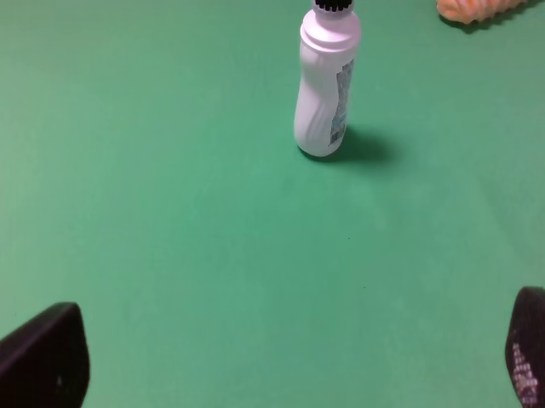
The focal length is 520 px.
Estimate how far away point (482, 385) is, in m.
0.338
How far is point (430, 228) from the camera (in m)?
0.400
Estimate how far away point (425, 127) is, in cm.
45.3
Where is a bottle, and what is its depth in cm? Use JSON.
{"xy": [329, 29], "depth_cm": 33.0}
